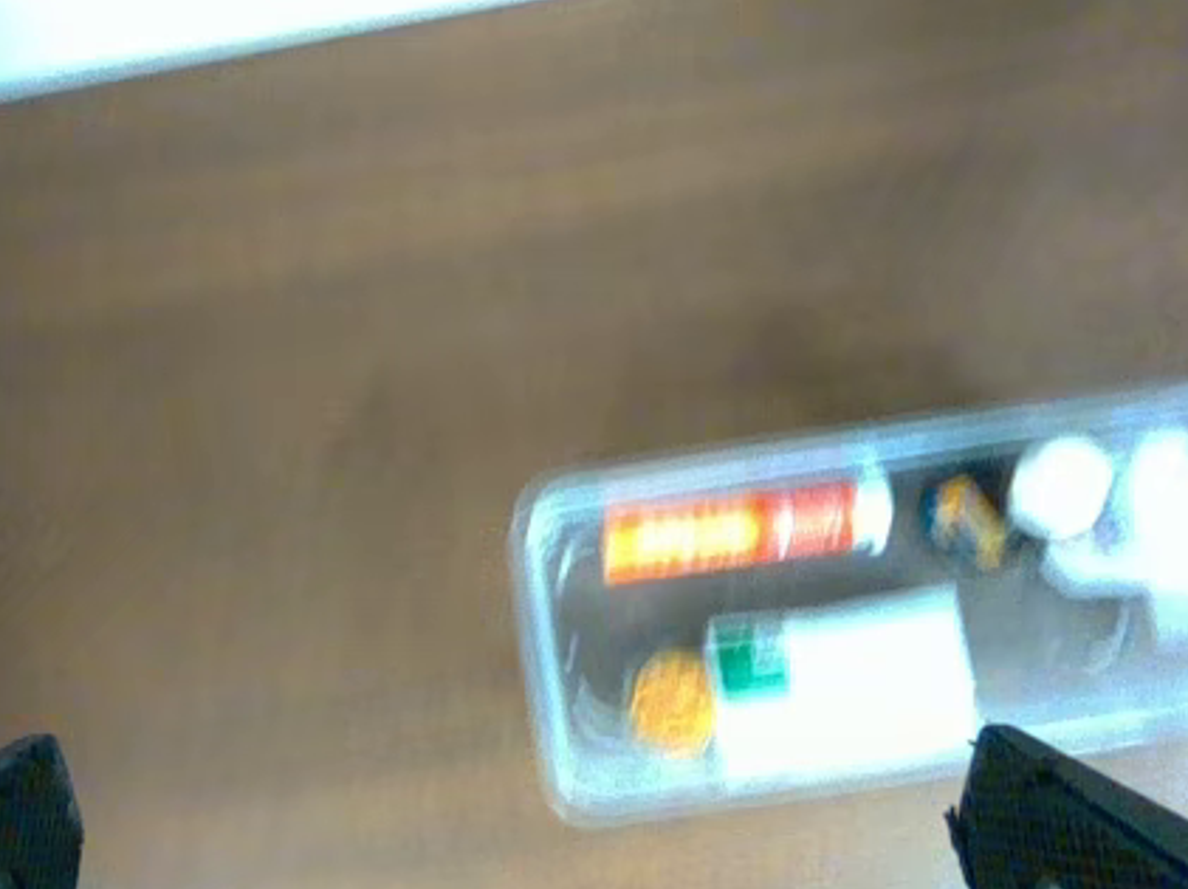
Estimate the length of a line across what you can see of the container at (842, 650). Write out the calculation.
Real span ≈ 17.8 cm
Opposite edges: (905, 422), (957, 771)
Apparent span = √((957 - 905)² + (771 - 422)²) = 353 px
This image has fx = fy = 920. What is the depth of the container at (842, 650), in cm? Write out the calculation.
Distance = focal length · real span / apparent span = 920 · 17.8 / 353 = 46.4 cm
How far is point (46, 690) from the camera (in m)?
0.478
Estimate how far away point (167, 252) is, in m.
0.517
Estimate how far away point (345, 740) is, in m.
0.467
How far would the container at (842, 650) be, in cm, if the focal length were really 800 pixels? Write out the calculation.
Distance = focal length · real span / apparent span = 800 · 17.8 / 353 = 40.3 cm
